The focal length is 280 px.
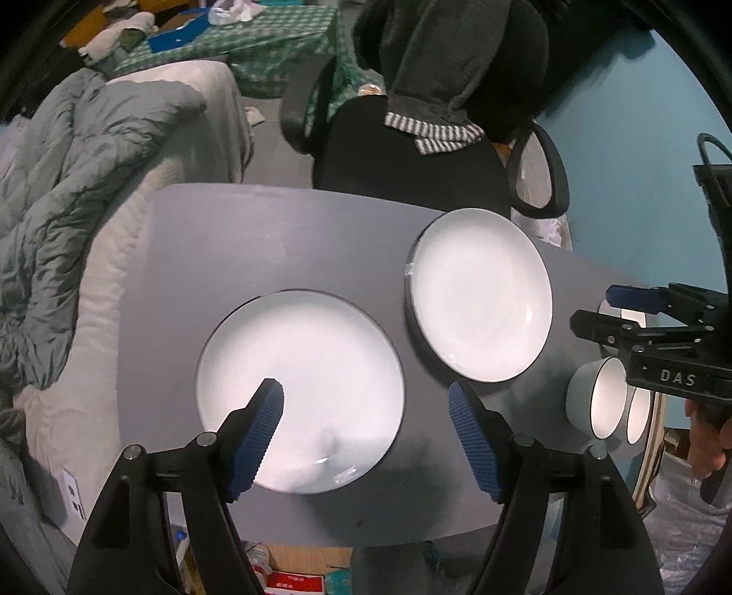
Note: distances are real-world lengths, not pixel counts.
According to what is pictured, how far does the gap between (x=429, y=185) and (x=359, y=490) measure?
0.56 meters

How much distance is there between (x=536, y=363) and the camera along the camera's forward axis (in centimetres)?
28.9

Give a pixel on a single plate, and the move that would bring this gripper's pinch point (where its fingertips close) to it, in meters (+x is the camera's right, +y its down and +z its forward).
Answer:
[300,391], offset (-0.057, 0.038, 0.105)

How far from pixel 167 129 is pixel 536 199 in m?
1.17

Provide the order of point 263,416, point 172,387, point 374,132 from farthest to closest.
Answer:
1. point 374,132
2. point 172,387
3. point 263,416

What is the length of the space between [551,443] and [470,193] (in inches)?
20.62

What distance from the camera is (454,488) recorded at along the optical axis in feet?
0.82

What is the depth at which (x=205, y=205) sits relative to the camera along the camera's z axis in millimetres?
244

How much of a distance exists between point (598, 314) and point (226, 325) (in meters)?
0.27

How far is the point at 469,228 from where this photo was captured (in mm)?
266

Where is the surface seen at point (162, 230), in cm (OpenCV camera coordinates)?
(-21.2, -8.1, 22.9)

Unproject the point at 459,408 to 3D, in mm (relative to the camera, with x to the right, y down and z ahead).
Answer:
(37, 39, 100)

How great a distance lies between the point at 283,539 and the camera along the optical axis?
8.24 inches

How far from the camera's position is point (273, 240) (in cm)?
25.4

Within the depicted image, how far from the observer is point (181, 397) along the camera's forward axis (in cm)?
21.4

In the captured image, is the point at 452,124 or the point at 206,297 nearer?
the point at 206,297

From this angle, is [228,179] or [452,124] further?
[228,179]

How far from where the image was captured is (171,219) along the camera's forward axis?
23.3 cm
